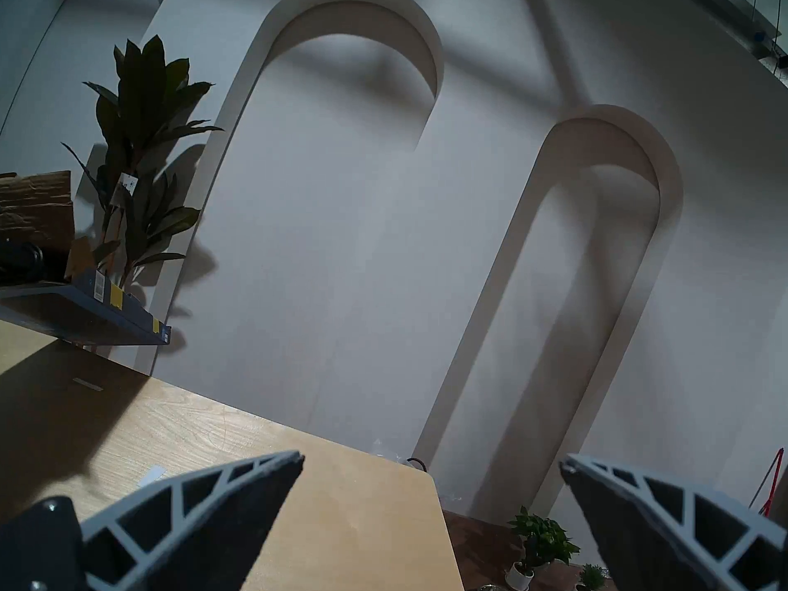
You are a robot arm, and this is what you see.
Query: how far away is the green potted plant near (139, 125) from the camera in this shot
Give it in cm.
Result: 125.6 centimeters
